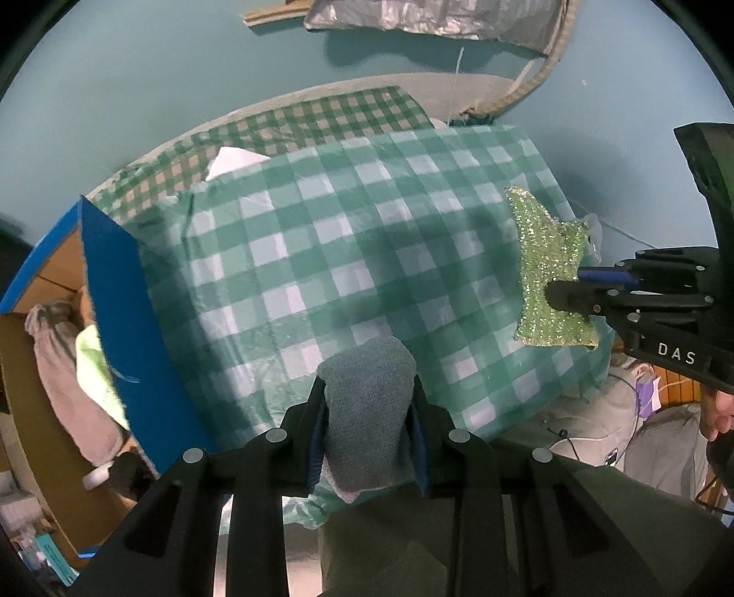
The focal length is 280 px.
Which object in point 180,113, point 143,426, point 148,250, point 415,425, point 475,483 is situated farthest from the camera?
point 180,113

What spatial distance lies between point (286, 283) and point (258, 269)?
33 mm

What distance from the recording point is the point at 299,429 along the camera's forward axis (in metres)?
0.083

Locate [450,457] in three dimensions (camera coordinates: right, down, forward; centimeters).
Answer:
(2.5, 4.4, 7.3)

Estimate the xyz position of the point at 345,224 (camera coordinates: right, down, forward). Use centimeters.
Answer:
(-2.1, -8.9, 28.8)

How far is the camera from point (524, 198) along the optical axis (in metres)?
0.146

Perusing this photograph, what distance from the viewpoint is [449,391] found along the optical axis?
0.870ft

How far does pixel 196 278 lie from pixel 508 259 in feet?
1.161

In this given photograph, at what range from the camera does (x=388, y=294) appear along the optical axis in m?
0.278

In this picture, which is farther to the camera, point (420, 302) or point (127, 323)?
point (420, 302)

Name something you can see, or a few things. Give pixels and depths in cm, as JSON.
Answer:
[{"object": "green cloth", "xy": [546, 271], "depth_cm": 14.7}, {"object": "folded grey cloth", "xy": [367, 413], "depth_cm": 9.1}, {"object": "darker check cloth", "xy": [298, 120], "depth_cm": 68.4}, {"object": "blue-sided cardboard box", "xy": [124, 322], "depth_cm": 17.1}]

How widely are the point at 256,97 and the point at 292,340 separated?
0.789m

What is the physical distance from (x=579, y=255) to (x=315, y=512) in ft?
1.004

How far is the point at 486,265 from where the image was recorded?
11.78 inches

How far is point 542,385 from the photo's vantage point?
10.93 inches

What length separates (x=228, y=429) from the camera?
229mm

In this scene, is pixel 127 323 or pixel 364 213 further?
pixel 364 213

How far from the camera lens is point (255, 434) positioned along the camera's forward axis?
0.232 meters
